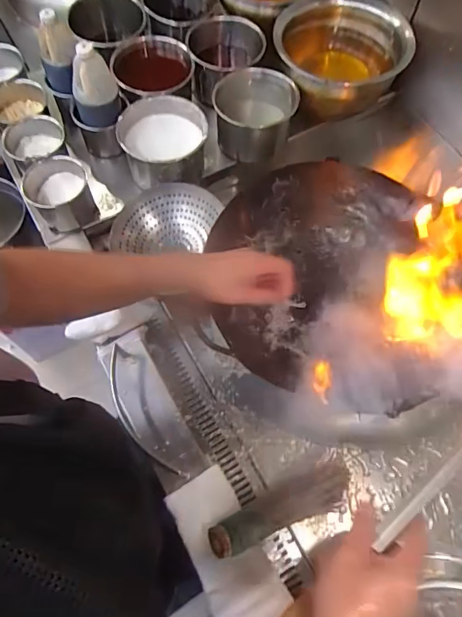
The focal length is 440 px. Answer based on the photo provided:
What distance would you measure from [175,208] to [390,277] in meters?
0.495

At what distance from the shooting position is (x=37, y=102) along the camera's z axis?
3.394 feet

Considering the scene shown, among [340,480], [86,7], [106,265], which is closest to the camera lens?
[106,265]

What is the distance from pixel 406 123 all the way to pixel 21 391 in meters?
1.153

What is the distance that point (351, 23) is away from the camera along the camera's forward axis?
106.2 cm

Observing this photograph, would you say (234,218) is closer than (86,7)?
Yes

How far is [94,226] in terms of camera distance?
930 mm

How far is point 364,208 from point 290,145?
0.533 meters

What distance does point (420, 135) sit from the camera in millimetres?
832

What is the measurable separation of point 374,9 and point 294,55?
0.196 metres

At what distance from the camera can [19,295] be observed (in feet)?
1.678

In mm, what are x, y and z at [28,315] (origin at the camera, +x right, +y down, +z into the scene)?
(-239, 8, 523)

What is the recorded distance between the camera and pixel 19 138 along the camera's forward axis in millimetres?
968

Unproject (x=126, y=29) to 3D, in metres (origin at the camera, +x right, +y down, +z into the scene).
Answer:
(-0.272, -0.721, 1.149)

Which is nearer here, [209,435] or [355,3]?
[209,435]

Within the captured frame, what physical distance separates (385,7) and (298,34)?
0.199 metres

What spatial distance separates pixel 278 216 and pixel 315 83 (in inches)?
13.53

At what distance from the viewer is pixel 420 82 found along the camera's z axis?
109.1 cm

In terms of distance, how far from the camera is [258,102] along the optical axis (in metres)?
0.989

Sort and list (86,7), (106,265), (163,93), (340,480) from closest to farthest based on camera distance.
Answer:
(106,265) < (340,480) < (163,93) < (86,7)

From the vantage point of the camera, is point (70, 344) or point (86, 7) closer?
point (70, 344)

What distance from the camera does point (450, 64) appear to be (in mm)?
1031

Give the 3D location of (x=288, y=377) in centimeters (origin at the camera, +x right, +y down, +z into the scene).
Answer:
(7.9, 9.5, 61.2)
